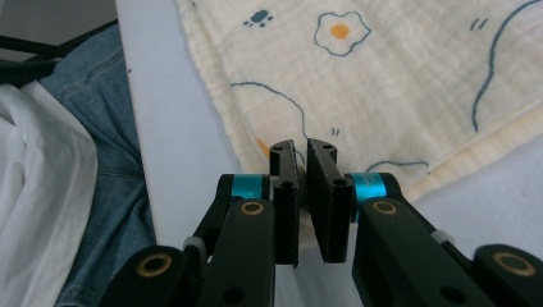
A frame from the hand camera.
Give me the direct distance from the cloth at pixel [398, 77] to the spot at pixel [218, 225]. Answer in cm.
10.3
How far is the spot at pixel [135, 146] from where the picture was taken (cm)?
30.5
Check: the cloth at pixel [398, 77] nearer than 23 centimeters to camera? True or false?
True
Compute the depth of the spot at pixel [427, 92] in camera coordinates. Answer in cm.
11.9
How far does the camera sit from the spot at pixel [232, 169] (cm)?
12.7
Calculate the distance from the spot at pixel [332, 206] to the spot at pixel [232, 169]. Answer in cm.
6.4
Compute the depth of the spot at pixel [332, 206] in camera coordinates. Answer in cm.
7.3
What's the distance to the spot at pixel [218, 225] from the camera position (cm)?
7.3
